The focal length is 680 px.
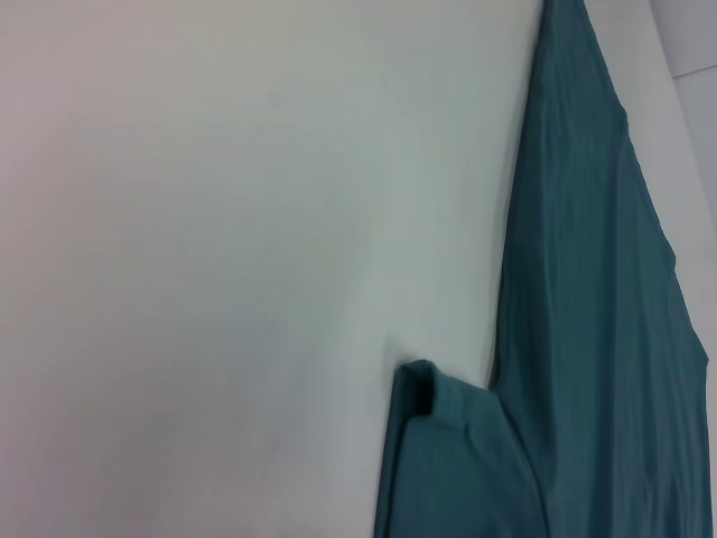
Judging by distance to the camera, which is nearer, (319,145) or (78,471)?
(78,471)

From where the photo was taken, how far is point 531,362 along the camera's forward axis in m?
0.31

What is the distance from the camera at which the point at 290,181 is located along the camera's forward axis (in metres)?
0.20

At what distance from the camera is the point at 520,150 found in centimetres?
38.6

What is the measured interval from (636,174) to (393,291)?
0.49 metres

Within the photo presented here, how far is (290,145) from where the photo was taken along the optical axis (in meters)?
0.21

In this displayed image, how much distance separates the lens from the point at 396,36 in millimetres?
278

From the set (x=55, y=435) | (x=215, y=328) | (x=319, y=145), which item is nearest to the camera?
(x=55, y=435)

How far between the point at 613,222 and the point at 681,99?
0.63 m

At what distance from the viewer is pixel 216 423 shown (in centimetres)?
16.4

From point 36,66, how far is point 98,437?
7.6 centimetres

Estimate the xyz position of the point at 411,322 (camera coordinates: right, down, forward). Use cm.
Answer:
(2.2, 1.8, 24.8)

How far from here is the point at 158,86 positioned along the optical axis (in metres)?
0.17

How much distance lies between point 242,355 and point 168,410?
27 millimetres

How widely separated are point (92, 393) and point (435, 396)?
0.14 m

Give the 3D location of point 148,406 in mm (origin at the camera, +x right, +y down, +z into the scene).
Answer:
(-44, 29, 149)

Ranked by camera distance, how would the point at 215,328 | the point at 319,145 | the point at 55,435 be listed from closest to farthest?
the point at 55,435 → the point at 215,328 → the point at 319,145

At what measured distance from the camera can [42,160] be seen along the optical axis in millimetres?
137

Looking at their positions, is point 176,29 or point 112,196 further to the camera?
point 176,29

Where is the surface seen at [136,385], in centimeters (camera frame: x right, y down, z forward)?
(-4.6, 2.4, 14.8)

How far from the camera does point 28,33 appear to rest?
13.9cm

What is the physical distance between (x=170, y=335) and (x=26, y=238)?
0.04m

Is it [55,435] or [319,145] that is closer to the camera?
[55,435]
